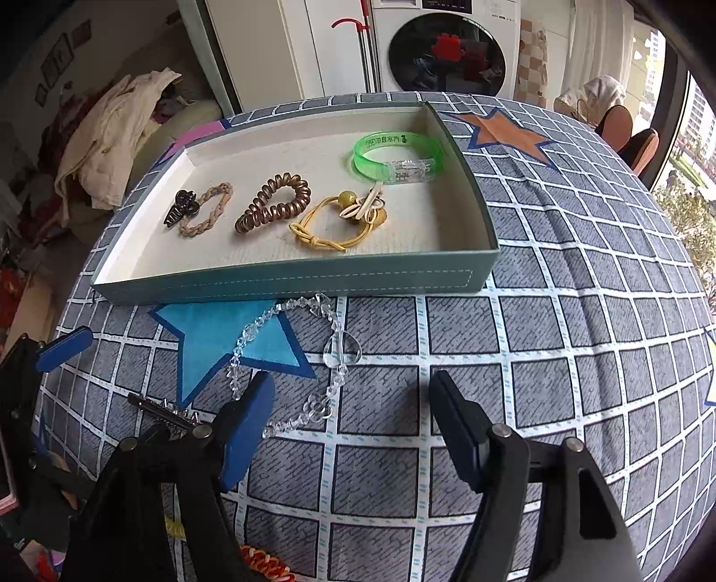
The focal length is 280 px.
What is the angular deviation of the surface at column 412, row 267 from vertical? 3°
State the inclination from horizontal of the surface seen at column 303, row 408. 0°
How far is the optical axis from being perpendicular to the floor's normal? 57°
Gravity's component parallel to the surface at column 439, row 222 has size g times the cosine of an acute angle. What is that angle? 88°
